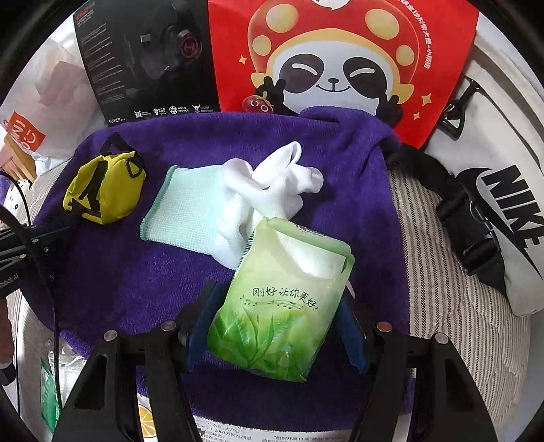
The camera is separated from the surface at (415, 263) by 140 mm.
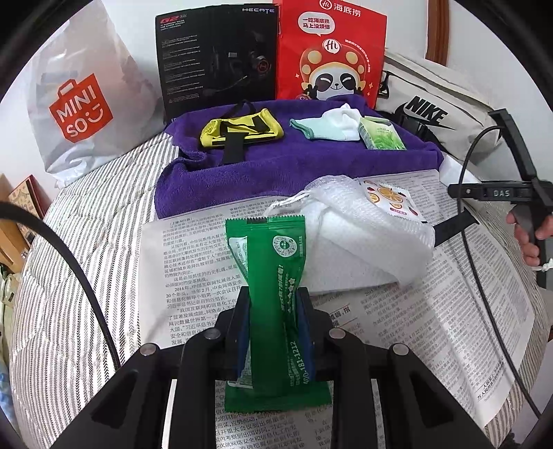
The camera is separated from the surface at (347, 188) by 169 mm.
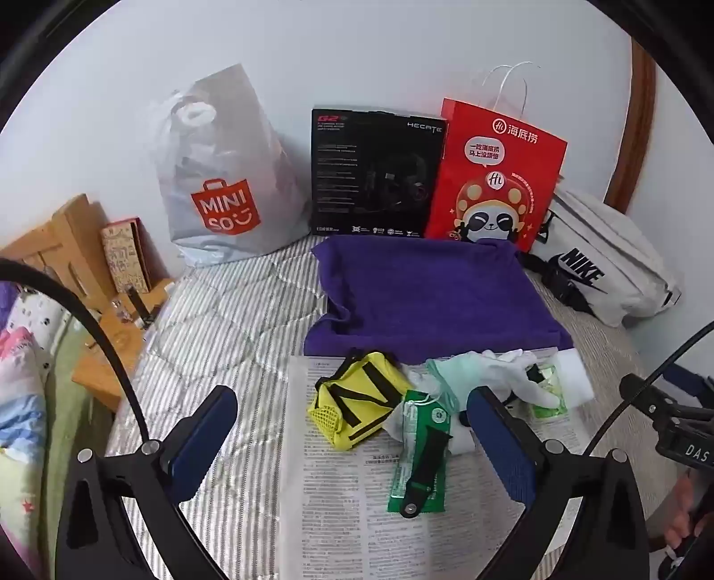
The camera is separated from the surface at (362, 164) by 392 mm.
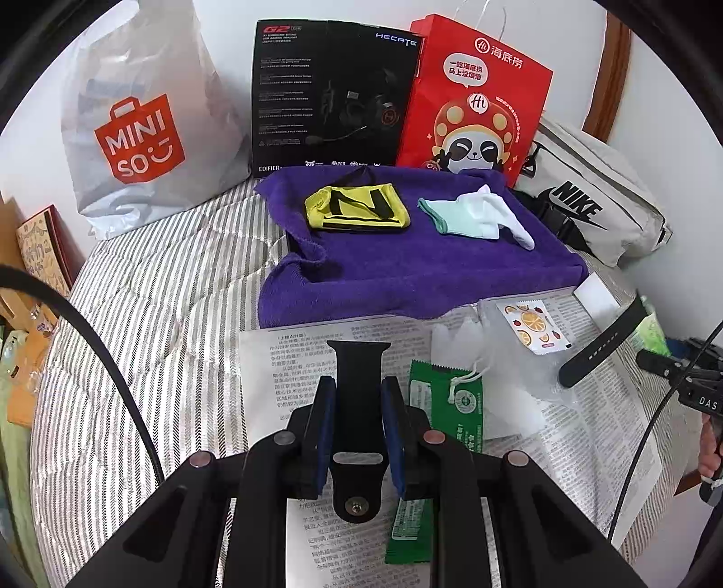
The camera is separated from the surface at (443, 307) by 210 mm.
